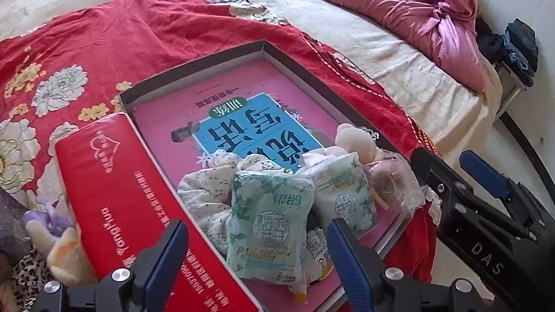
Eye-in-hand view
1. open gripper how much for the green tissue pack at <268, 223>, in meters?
Maybe 0.052 meters.
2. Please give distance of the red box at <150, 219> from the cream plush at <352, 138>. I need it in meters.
Estimated: 0.209 meters.
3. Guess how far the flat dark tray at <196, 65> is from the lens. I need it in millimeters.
Approximately 309 millimeters.
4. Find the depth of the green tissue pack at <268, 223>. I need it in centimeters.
Roughly 16.2 centimeters.
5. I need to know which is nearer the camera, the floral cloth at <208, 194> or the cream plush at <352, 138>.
It's the floral cloth.
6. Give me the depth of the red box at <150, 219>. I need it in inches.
It's about 5.5 inches away.
